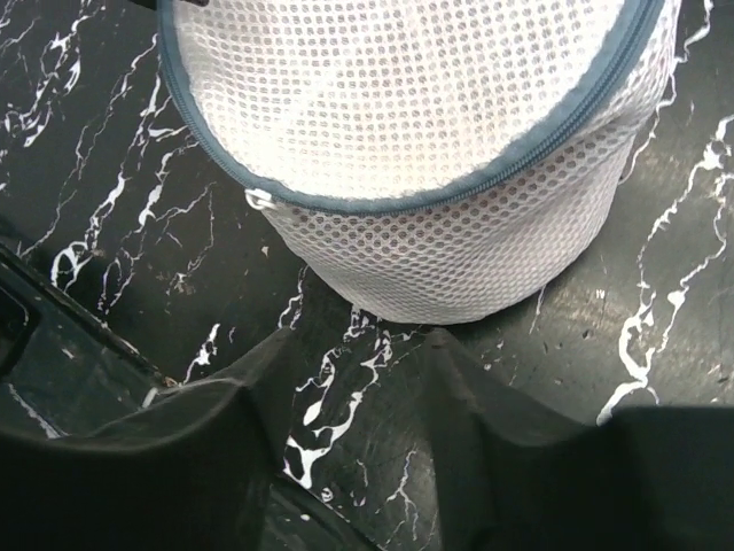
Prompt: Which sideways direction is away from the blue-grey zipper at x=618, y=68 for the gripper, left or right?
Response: Left

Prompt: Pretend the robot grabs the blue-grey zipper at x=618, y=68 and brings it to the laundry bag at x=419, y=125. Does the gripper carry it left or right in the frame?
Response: Left

